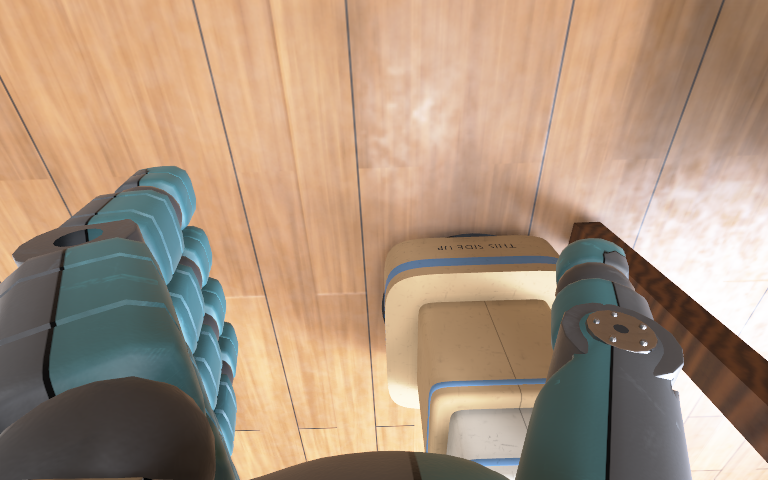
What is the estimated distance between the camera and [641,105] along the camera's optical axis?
33.72 inches

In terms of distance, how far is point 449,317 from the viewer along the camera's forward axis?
0.84 meters

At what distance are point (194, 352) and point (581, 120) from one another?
0.98 meters

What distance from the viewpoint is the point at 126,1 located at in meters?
0.74

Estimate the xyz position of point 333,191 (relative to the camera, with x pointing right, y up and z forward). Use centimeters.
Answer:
(-13.6, 13.0, 95.6)

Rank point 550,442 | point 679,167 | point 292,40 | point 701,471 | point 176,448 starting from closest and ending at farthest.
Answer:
point 176,448, point 550,442, point 292,40, point 679,167, point 701,471

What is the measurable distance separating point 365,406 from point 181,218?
1433mm

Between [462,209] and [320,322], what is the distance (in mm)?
594

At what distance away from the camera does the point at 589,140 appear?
896 millimetres

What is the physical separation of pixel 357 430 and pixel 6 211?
1366 mm

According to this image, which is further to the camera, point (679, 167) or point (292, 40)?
point (679, 167)

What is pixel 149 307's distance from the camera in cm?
6.2

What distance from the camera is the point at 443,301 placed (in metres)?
0.89

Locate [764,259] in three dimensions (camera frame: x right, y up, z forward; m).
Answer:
(1.156, -0.059, 1.080)

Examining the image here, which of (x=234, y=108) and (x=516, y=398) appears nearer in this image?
(x=516, y=398)

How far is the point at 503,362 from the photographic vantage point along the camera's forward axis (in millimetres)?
722

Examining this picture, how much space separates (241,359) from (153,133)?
2.603 ft

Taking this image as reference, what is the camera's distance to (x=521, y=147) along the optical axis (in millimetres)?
903

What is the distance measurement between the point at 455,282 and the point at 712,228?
2.627 ft

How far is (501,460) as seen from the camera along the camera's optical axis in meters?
0.59

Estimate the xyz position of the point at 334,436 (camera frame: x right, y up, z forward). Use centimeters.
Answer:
(-20.8, -82.8, 149.7)

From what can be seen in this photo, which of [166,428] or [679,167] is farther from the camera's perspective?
[679,167]

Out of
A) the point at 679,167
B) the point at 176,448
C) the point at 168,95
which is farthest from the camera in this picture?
the point at 679,167
